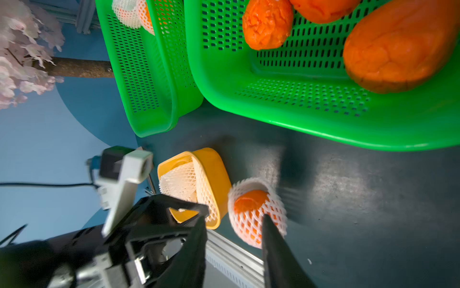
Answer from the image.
Does the orange near [269, 15] lie to the right of the gripper in the frame? Answer yes or no. -> yes
As the picture shows it, must the green perforated basket near [288, 86] be moved right or left so that it lines up with the unmoving gripper? -> left
To head to the orange near [269, 15], should the green perforated basket near [288, 86] move down or up in the image? -> up
Moving forward 30 cm, would the gripper's fingertips stop short of the orange near [269, 15]? Answer yes or no. -> no
